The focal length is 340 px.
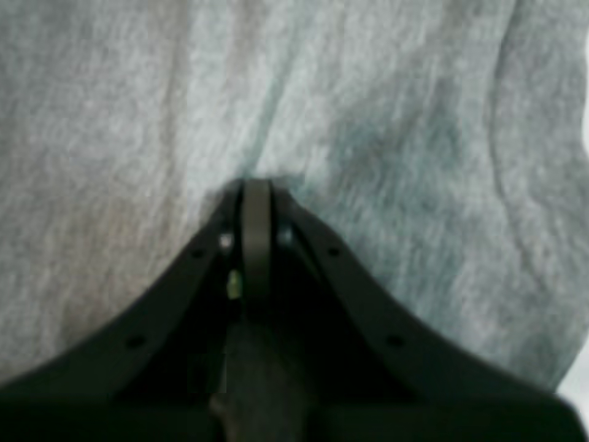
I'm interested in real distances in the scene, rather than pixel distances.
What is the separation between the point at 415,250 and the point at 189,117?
3.60 inches

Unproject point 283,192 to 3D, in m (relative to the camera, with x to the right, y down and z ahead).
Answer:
(-0.004, -0.009, 0.106)

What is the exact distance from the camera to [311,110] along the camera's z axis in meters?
0.123

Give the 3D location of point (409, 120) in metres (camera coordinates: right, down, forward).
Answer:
(0.041, -0.036, 0.124)

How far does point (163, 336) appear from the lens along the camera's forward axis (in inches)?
2.30

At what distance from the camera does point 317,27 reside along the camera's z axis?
122 mm

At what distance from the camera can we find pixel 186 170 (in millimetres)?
117

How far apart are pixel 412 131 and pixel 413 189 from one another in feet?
0.071

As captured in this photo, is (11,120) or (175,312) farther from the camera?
(11,120)

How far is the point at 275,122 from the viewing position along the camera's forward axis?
0.122 metres

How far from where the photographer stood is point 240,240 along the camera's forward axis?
95 millimetres

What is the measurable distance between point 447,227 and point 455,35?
0.069 metres

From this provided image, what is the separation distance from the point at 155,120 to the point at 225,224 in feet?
0.182

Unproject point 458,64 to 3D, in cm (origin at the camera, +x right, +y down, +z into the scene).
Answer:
(5.8, -5.6, 12.5)

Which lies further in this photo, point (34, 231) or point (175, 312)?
point (34, 231)

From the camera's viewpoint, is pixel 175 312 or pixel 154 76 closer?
pixel 175 312

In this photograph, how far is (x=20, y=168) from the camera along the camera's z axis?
11.7 centimetres

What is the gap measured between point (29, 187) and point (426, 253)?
0.144 meters

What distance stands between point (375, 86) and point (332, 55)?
0.062 ft

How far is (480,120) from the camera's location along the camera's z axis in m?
0.124

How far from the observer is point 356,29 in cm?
12.3
